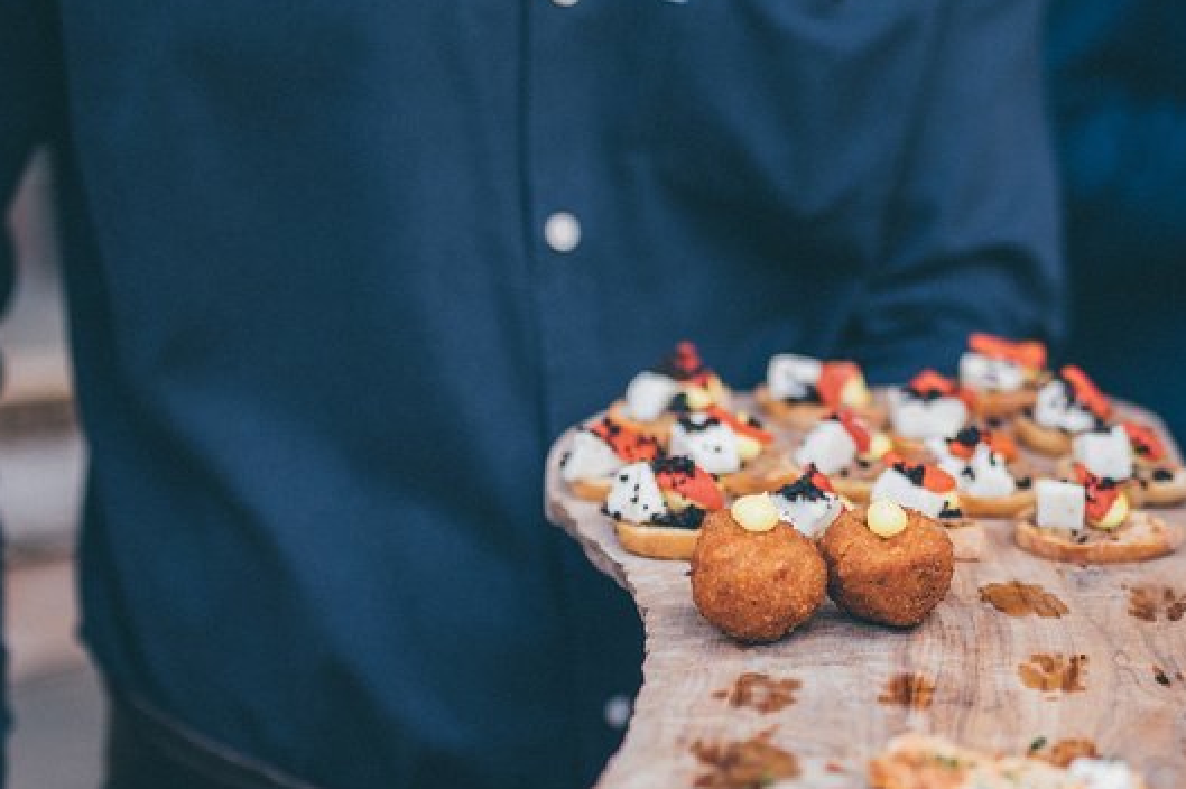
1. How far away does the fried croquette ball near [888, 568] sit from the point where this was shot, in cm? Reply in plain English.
Seen from the camera, the fried croquette ball near [888, 568] lies at a depth of 81.4 cm.
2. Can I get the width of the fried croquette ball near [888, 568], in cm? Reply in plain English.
The fried croquette ball near [888, 568] is approximately 4.3 cm in width.
